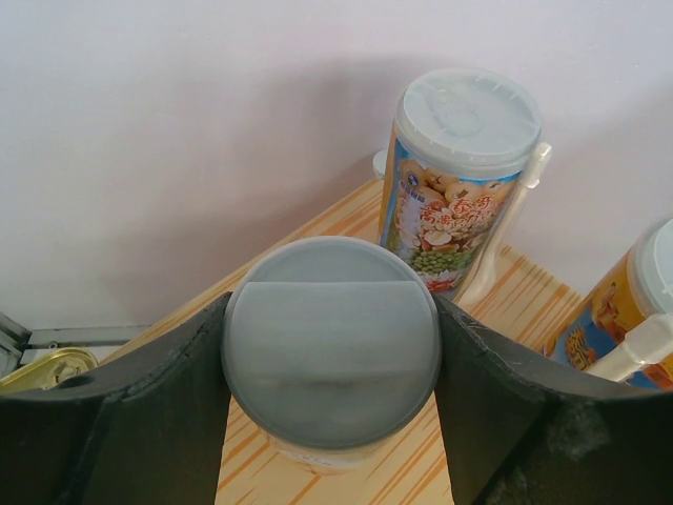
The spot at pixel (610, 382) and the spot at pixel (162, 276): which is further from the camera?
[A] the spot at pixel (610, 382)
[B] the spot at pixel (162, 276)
[B] the spot at pixel (162, 276)
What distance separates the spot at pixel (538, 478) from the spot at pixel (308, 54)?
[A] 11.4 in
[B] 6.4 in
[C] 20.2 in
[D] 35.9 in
[A] 11.4 in
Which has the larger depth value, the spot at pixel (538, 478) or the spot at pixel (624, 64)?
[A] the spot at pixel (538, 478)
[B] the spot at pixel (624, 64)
[B] the spot at pixel (624, 64)
